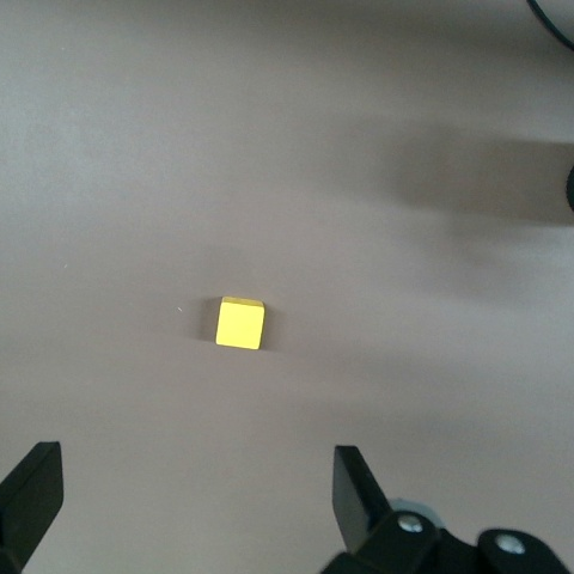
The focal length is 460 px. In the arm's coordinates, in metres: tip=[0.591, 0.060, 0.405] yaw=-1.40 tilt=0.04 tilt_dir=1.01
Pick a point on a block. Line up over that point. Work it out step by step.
Block: at (239, 323)
Going straight down, the gripper lands at: (228, 312)
Gap right in the image ≈ 0.012 m
Gap up in the image ≈ -0.012 m
Image right, in the arm's axes = (cos(yaw), sin(yaw)) = (cos(-1.40), sin(-1.40)) = (0.170, -0.985)
Image up, in the arm's axes = (-sin(yaw), cos(yaw)) = (0.985, 0.170)
Move = gap right × image right + gap up × image up = 0.012 × (0.170, -0.985) + (-0.012) × (0.985, 0.170) = (-0.010, -0.014) m
New position = tip + move = (0.591, 0.060) + (-0.010, -0.014) = (0.581, 0.046) m
Length of the move = √((-0.010)² + (-0.014)²) = 0.017 m
Already lined up (within 0.02 m)? 0.017 < 0.02, so yes
